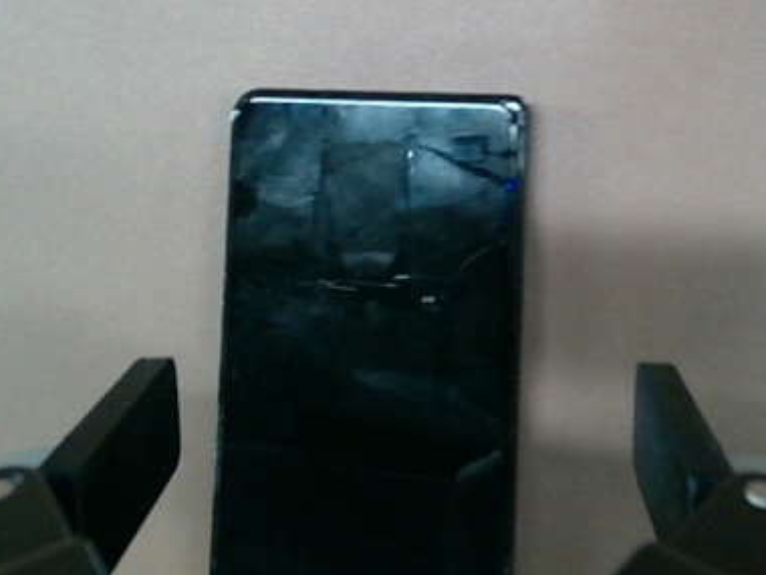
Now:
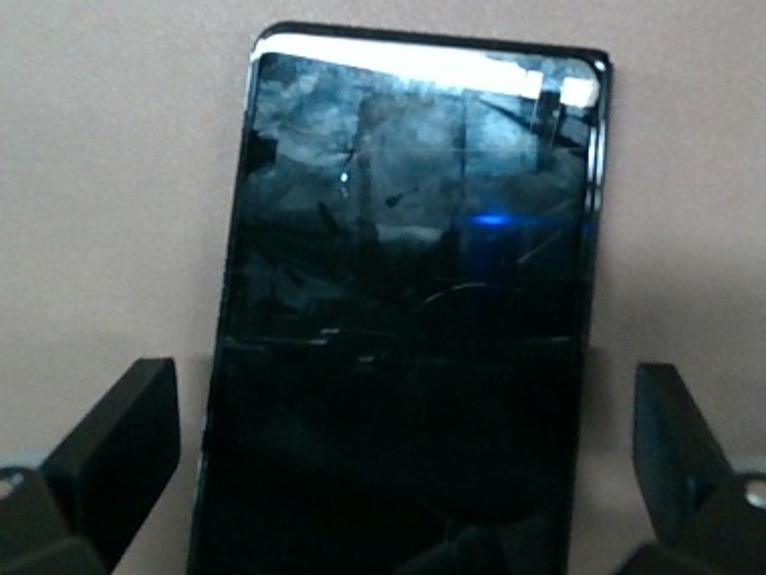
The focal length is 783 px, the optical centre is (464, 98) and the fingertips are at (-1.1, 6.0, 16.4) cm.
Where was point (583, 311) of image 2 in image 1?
[515, 305]
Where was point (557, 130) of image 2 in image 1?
[482, 165]
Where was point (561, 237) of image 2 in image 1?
[491, 252]
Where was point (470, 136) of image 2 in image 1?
[412, 175]
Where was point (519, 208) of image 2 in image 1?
[455, 232]
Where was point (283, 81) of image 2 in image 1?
[257, 140]
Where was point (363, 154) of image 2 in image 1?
[327, 195]
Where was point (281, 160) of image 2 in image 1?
[261, 205]
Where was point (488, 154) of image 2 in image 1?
[427, 189]
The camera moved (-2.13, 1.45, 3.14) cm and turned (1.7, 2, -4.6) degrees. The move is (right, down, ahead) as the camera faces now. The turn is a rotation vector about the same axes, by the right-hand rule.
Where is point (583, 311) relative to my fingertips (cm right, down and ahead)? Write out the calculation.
Match in image 1: (515, 305)
Lens distortion: small
Without the rotation = (515, 305) rotated by (-1.7, -2, 4.6) degrees = (470, 332)
Shift in x = 470 - 583 = -113 px
Pixels from centre = 470 - 464 = 6 px
Depth = (focal length * move right - pixels from centre * move ahead) / shift = (783 * (-2.13) - 6 * 3.14) / (-113) = (-1667.79 - 18.84) / (-113) = -1686.63 / (-113) = 14.9 cm
Right of the camera = (x - centre x) * depth / focal length = (583 - 464) * 14.9 / 783 = 2.3 cm
Down from the camera = (y - centre y) * depth / focal length = (311 - 98) * 14.9 / 783 = 4.1 cm
Offset = (right, down, depth) - fingertips = (2.3, 4.1, 14.9) - (-1.1, 6.0, 16.4) = (3.4, -1.9, -1.5) cm
If I closed now, would that point be between the fingertips? no
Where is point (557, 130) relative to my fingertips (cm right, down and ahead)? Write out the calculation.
Match in image 1: (482, 165)
Lens distortion: small
Without the rotation = (482, 165) rotated by (-1.7, -2, 4.6) degrees = (448, 189)
Shift in x = 448 - 557 = -109 px
Pixels from centre = 448 - 464 = -16 px
Depth = (focal length * move right - pixels from centre * move ahead) / shift = (783 * (-2.13) - (-16) * 3.14) / (-109) = (-1667.79 - (-50.24)) / (-109) = -1617.55 / (-109) = 14.8 cm
Right of the camera = (x - centre x) * depth / focal length = (557 - 464) * 14.8 / 783 = 1.8 cm
Down from the camera = (y - centre y) * depth / focal length = (130 - 98) * 14.8 / 783 = 0.6 cm
Offset = (right, down, depth) - fingertips = (1.8, 0.6, 14.8) - (-1.1, 6.0, 16.4) = (2.9, -5.4, -1.6) cm
If I closed now, would that point be between the fingertips? no
